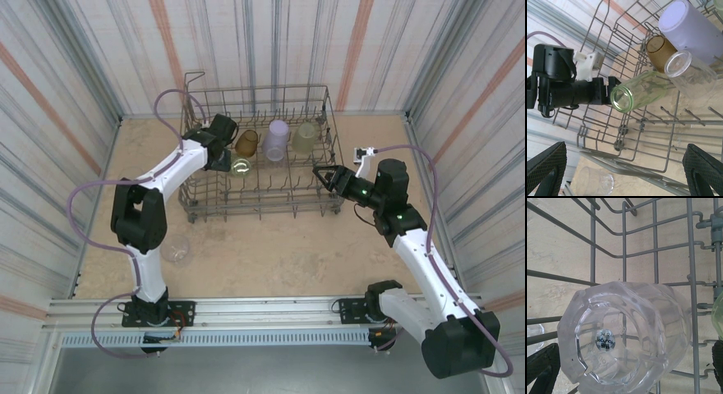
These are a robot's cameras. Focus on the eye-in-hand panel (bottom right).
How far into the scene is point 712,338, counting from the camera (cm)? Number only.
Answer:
18.2
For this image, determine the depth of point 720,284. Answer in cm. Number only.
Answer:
16.0
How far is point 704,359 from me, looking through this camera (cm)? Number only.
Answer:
18.4
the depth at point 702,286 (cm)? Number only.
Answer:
18.9
